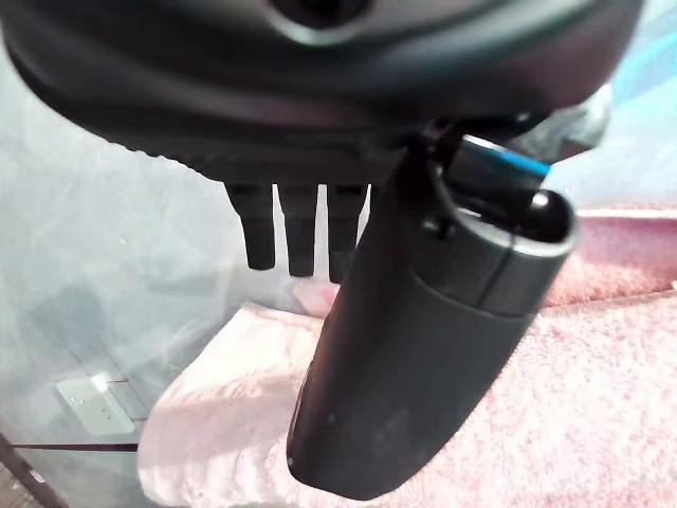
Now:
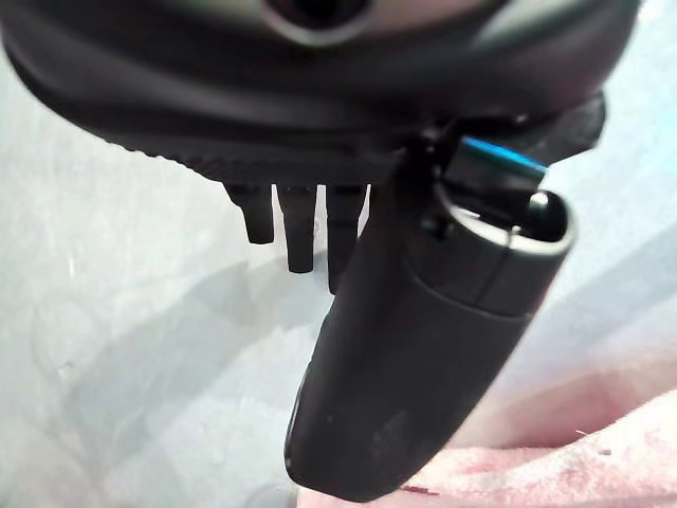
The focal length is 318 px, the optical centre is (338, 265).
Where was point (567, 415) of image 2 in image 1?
[654, 220]
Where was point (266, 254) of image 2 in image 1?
moved
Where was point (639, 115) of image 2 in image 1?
out of view
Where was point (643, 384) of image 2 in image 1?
out of view
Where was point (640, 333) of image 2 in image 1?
out of view
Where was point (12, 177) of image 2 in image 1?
out of view
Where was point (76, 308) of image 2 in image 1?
hidden
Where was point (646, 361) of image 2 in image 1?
out of view
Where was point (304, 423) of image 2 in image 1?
on the gripper
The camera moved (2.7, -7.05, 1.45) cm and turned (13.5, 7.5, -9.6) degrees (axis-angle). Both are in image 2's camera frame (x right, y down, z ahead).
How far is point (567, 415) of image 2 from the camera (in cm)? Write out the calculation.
Same point in image 1: (654, 220)
Lens distortion: small
With the camera's turn undone = (654, 220) rotated by (-13.5, -7.5, 9.6) degrees = (581, 341)
Parallax in y = 341 - 415 = -74 px
Pixels from centre = 341 - 265 = 76 px
Depth = (focal length · move down - pixels from centre · move ahead) / parallax = (318 · (-7.05) - 76 · 1.45) / (-74) = (-2241.9 - 110.2) / (-74) = -2352.1 / (-74) = 31.8 cm
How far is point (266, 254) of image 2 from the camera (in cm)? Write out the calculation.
Same point in image 1: it moved, so can't triangulate
Depth by eye ≈ 5.7 cm
